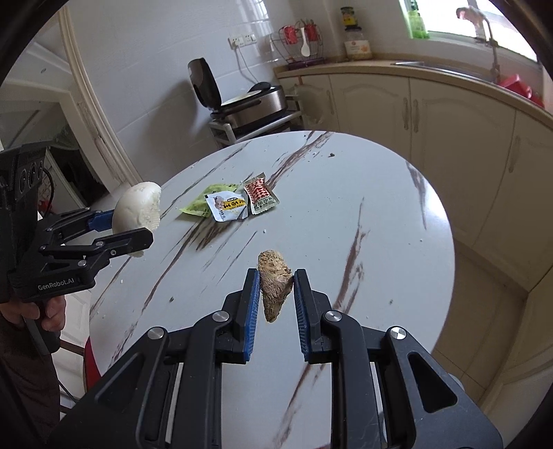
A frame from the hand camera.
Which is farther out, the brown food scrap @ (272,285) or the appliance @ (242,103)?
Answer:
appliance
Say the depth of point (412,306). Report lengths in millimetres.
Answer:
124
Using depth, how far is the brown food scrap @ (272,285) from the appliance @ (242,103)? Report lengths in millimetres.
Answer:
888
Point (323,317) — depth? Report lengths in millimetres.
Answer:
74
